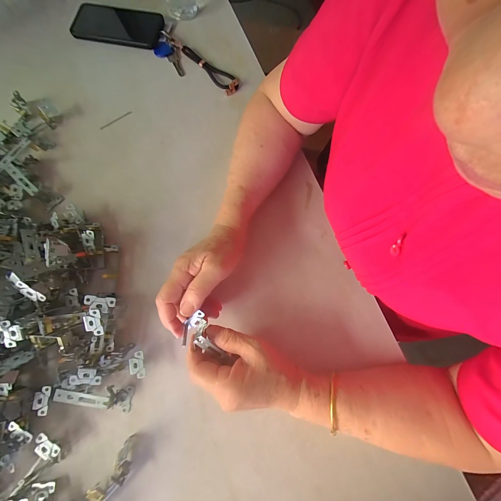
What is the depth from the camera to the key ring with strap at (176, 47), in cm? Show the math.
Edges: (160, 31), (234, 93)
Real size across the view ≈ 17.5 cm
Apparent size = sqrt((234 - 160)^2 + (93 - 31)^2) = 97 px
Focal length ≈ 240 px
Depth = focal length * real size / apparent size = 240 * 17.5 / 97 = 43.3 cm
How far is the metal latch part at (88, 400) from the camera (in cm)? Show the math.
Edges: (52, 399), (132, 399)
Real size across the view ≈ 10.0 cm
Apparent size = 132 - 52 = 80 px
Depth = focal length * real size / apparent size = 240 * 10.0 / 80 = 30.0 cm
